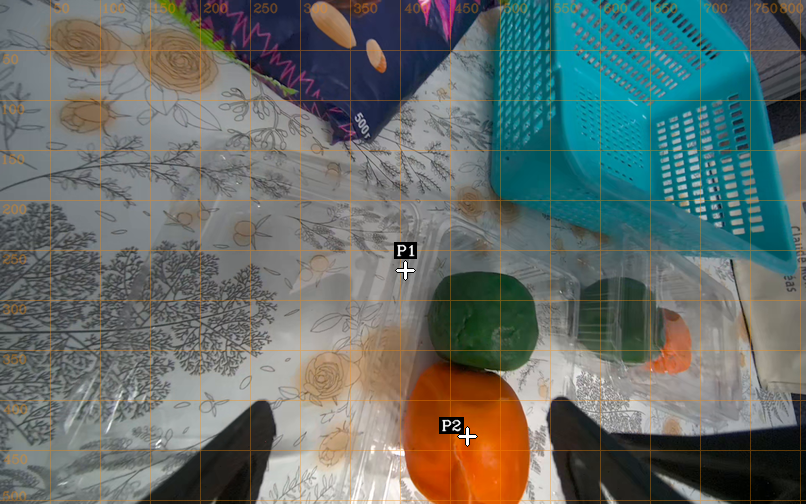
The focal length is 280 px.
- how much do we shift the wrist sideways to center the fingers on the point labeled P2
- right 0.030 m
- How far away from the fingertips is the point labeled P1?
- approximately 0.125 m
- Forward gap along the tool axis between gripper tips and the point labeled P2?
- approximately 0.026 m
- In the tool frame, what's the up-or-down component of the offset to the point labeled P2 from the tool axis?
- down 0.055 m
